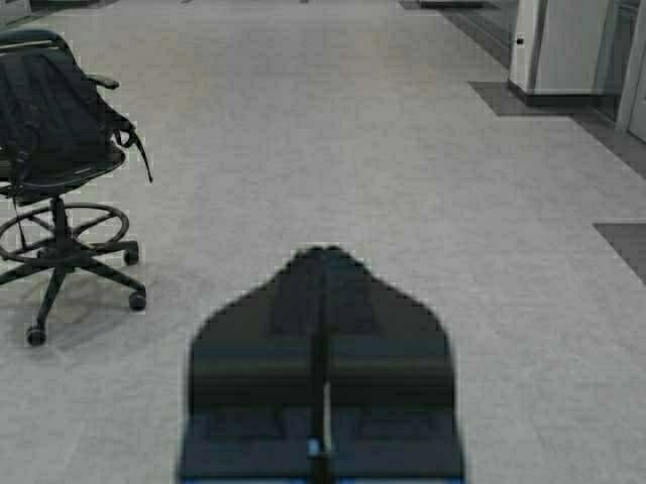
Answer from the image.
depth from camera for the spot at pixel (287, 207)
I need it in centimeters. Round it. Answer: It's roughly 308 centimeters from the lens.
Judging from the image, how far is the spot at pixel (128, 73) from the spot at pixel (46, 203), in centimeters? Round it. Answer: About 276 centimeters.
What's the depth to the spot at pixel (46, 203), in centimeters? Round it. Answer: Estimated at 305 centimeters.
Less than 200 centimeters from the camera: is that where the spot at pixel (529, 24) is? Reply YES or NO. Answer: NO
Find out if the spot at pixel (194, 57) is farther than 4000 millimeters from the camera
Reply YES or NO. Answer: YES
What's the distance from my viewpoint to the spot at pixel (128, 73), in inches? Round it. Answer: About 217 inches.
